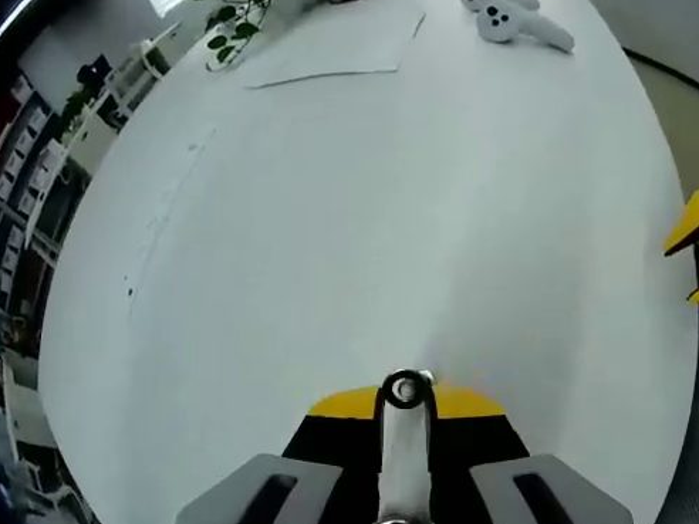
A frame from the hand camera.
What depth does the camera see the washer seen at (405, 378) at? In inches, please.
4.9

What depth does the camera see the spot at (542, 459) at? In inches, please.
2.0

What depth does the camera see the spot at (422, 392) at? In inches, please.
4.6

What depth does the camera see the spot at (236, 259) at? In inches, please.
10.7

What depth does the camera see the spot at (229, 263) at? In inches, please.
10.8

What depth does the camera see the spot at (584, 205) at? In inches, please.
7.1

